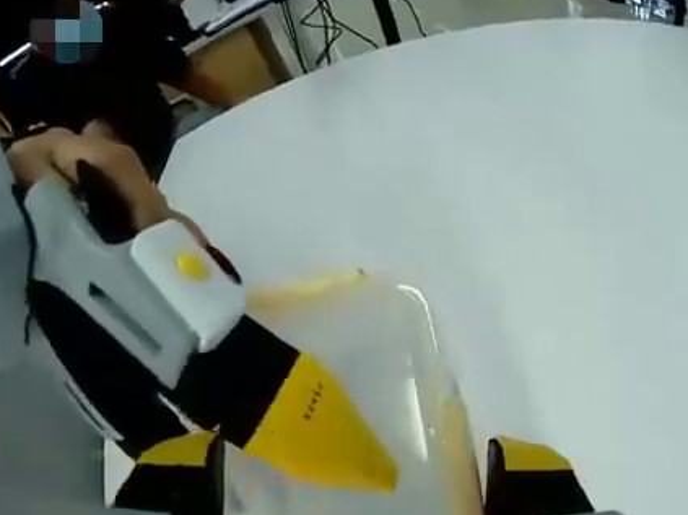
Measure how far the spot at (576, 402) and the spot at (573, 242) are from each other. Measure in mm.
107
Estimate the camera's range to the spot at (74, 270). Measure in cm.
6.6
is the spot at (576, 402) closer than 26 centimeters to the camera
yep
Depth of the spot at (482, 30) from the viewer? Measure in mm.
430
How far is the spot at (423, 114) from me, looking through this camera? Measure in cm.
32.4
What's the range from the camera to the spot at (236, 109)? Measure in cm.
49.5
